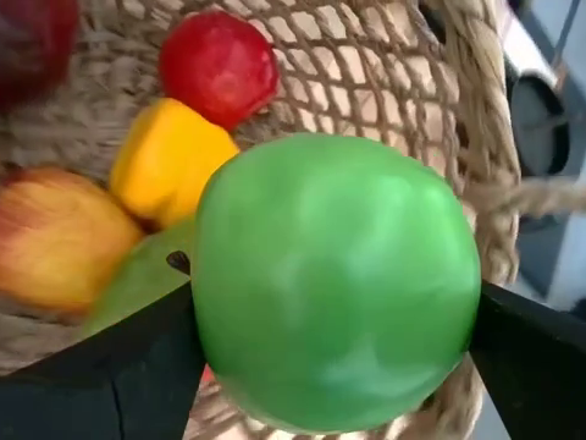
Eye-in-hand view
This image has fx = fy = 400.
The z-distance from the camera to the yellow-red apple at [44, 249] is 19.4 centimetres.
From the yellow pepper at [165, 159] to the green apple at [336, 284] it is 18.1 centimetres.
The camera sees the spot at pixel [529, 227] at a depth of 206.1 centimetres.
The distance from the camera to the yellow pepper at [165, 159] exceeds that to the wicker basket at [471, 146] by 5.9 centimetres.
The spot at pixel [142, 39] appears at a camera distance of 29.4 centimetres.
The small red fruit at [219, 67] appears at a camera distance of 24.9 centimetres.
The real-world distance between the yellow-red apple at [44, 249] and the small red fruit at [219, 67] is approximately 14.3 centimetres.
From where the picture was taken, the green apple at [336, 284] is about 7.6 centimetres away.
